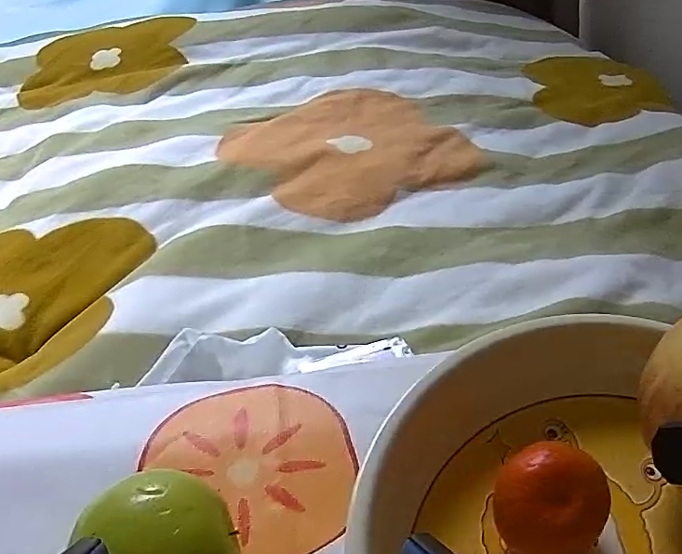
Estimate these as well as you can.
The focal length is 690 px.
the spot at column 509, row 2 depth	135.7 cm
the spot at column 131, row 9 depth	137.5 cm
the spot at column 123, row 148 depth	79.7 cm
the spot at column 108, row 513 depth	18.1 cm
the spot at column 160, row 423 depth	26.4 cm
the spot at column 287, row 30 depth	103.7 cm
